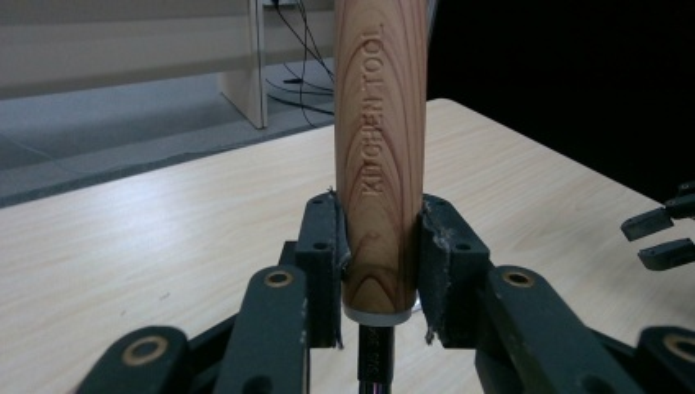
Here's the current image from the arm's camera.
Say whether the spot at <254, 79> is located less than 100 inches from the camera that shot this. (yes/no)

Yes.

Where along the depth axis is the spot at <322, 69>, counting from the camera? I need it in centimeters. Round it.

255 centimeters.

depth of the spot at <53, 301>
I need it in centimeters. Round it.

31 centimeters.

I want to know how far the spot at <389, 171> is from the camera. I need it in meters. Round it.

0.09 meters.

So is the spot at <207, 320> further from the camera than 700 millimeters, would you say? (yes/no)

No.

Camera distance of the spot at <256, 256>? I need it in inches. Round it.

15 inches.

